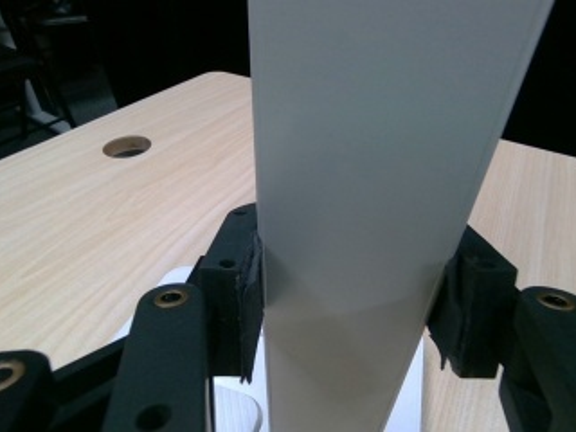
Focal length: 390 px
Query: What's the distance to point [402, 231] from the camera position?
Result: About 0.076 meters
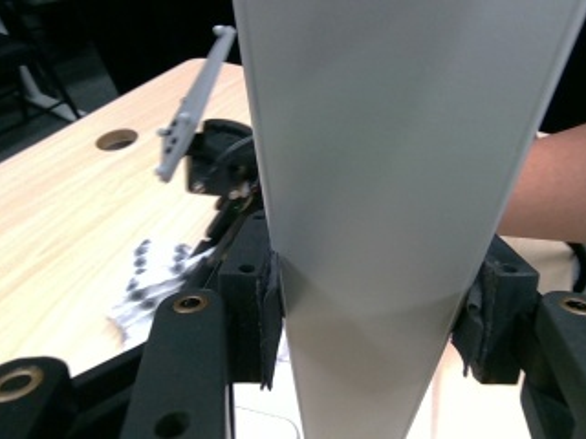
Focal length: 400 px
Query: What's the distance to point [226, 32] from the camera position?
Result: About 0.218 meters
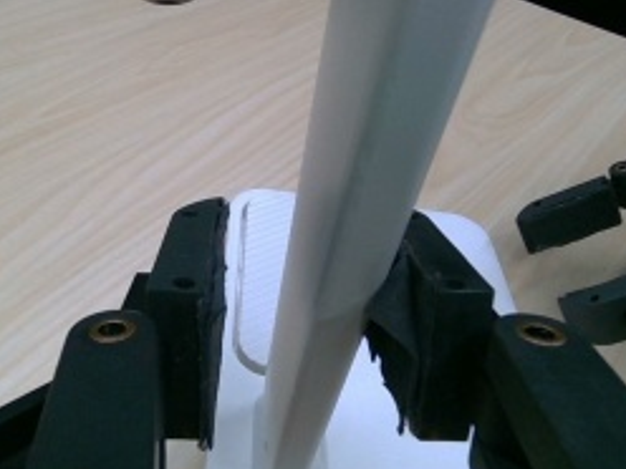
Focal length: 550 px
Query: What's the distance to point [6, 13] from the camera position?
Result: About 0.366 meters
